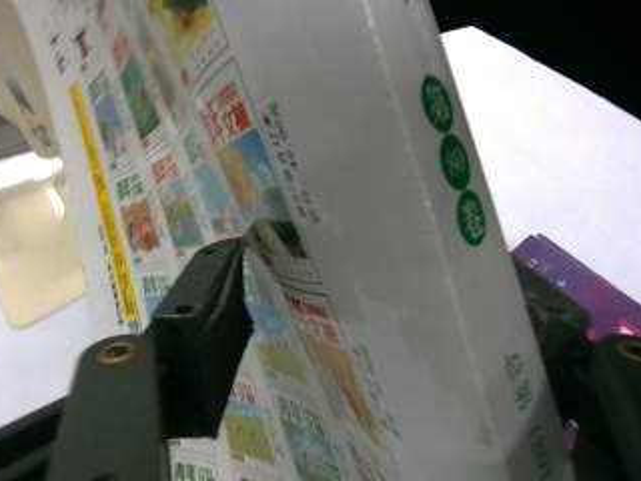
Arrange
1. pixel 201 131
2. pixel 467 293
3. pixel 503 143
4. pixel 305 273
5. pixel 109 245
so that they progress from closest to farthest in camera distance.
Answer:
pixel 467 293, pixel 305 273, pixel 201 131, pixel 109 245, pixel 503 143

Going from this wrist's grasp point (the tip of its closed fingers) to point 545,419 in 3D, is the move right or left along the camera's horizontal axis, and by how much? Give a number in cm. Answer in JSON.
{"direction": "right", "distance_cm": 2.8}

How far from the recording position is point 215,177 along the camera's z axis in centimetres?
11.6

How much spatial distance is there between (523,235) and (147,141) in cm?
26.2

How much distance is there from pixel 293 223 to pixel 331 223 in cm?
1.2

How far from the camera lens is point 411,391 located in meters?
0.073

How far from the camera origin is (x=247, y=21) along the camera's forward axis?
0.274 feet

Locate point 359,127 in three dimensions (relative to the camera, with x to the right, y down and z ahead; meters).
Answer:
(0.006, -0.018, 0.068)

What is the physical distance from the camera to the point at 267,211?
0.093m

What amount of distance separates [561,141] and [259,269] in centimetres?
37.8

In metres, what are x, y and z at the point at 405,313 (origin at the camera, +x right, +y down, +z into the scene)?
(0.014, 0.012, 0.070)

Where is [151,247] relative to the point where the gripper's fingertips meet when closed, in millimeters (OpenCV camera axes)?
(-74, -5, 55)

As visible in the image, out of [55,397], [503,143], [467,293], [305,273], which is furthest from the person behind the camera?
[503,143]

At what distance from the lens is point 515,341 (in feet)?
0.220

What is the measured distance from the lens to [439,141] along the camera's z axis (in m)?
0.065

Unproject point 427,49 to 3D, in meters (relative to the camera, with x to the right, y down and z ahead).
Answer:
(0.016, -0.029, 0.066)

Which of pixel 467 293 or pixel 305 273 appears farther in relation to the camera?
pixel 305 273

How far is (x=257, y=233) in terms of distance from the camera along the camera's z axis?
0.325 feet

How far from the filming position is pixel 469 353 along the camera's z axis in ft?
0.208

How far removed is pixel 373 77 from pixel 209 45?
0.159 feet

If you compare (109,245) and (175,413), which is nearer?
(175,413)

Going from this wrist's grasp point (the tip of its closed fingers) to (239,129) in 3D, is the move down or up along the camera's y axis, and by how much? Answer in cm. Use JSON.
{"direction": "up", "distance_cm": 3.2}

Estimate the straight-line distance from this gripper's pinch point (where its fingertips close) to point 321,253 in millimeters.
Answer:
33

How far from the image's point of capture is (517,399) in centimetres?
6.6

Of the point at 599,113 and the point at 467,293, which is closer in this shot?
the point at 467,293

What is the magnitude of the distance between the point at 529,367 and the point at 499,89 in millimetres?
442
